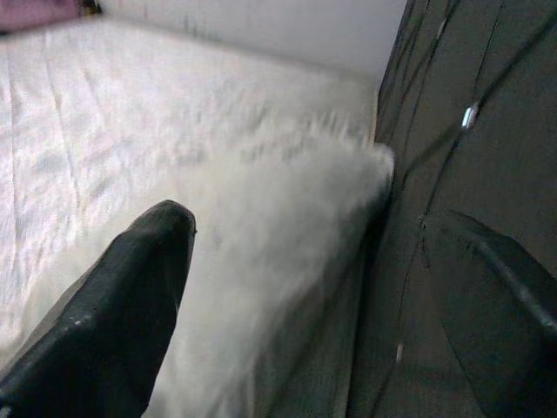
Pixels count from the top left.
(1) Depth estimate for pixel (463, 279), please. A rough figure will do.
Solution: about 0.08 meters
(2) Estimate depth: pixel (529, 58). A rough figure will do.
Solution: about 0.24 meters
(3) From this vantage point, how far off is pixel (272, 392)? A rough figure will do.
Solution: about 0.33 meters
